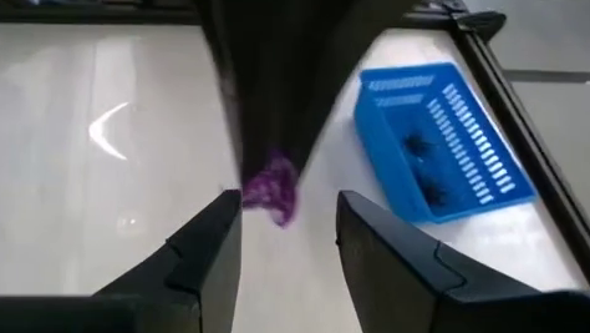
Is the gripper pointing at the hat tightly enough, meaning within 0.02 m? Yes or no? Yes.
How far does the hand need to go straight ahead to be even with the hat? 0.014 m.
